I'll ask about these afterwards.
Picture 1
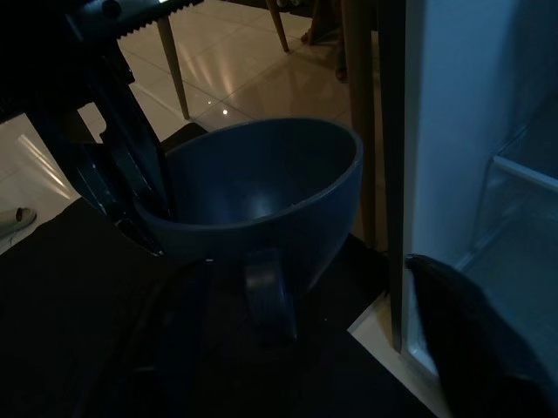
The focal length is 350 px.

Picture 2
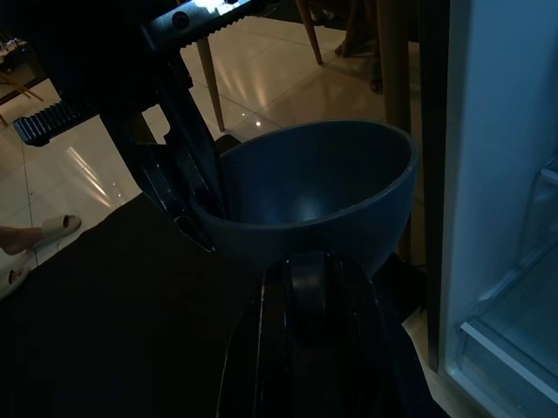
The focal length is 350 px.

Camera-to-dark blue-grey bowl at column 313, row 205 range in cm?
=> ~17.6 cm
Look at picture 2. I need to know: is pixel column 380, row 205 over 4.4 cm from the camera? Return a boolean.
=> true
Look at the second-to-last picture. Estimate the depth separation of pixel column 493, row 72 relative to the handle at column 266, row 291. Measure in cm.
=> ~19.0 cm
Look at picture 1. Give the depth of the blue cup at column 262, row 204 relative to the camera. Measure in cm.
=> ~19.2 cm
